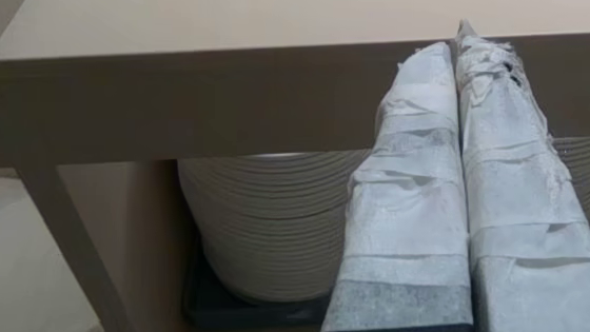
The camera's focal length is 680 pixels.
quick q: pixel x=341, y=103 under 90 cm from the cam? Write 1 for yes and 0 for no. 1
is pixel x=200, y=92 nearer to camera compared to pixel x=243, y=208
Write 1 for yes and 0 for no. 1
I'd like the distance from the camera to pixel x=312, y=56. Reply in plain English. Maybe 40.7 cm.
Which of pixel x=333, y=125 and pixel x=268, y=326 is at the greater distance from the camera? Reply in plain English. Looks like pixel x=268, y=326.
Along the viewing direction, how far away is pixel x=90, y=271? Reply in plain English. Roughly 60.9 cm from the viewpoint.
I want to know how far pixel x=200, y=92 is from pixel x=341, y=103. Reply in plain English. roughly 8.8 cm
